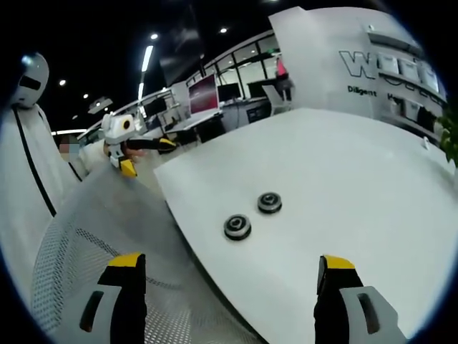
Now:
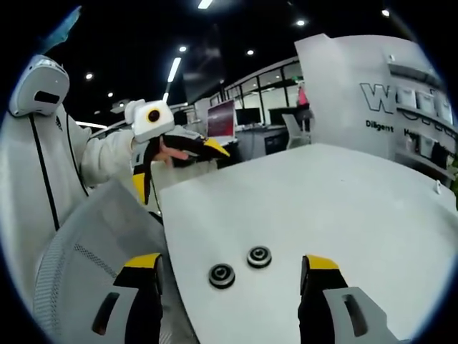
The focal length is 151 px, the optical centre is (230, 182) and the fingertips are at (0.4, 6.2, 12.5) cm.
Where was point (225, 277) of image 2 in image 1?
[241, 227]
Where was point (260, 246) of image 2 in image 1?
[270, 192]
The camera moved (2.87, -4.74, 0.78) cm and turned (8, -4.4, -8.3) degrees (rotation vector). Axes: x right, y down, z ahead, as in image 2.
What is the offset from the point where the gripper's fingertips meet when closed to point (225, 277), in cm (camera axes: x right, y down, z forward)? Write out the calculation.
In image 1: (241, 227)
Lens distortion: too large to triangulate
Estimated depth ~ 20.1 cm
Right of the camera ~ -0.8 cm
Down from the camera ~ 14.8 cm
Offset = (right, down, depth) - fingertips = (-0.8, 14.8, 20.1) - (0.4, 6.2, 12.5) = (-1.2, 8.6, 7.6) cm
Between the fingers? no
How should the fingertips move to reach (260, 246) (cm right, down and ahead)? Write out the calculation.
In image 1: (270, 192)
Lens distortion: too large to triangulate
Estimated depth ~ 25.0 cm
Right of the camera ~ 5.3 cm
Down from the camera ~ 11.4 cm
Offset = (right, down, depth) - fingertips = (5.3, 11.4, 25.0) - (0.4, 6.2, 12.5) = (4.9, 5.2, 12.5) cm
Between the fingers? no
